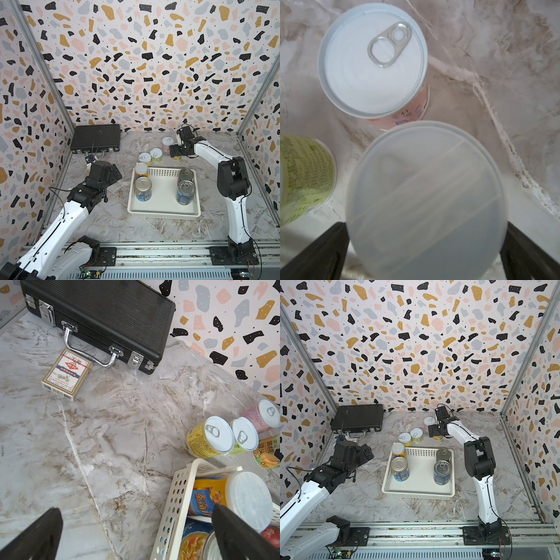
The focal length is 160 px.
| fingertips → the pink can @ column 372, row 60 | 107 millimeters |
